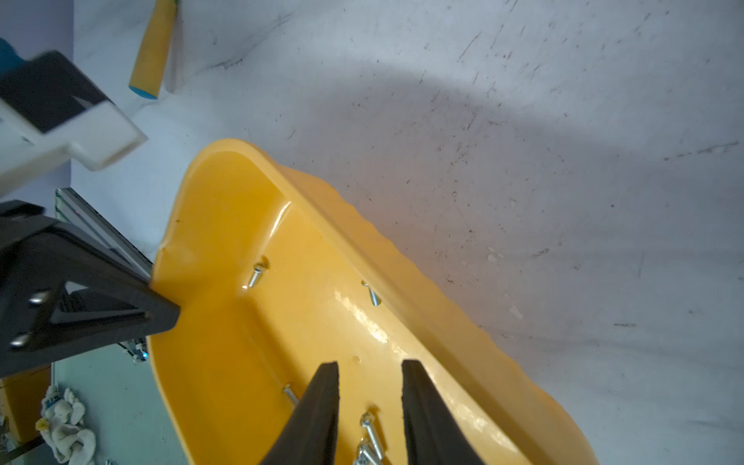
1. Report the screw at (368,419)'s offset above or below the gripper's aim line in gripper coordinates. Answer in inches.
down 4.7 in
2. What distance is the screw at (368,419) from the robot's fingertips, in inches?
about 5.2 in
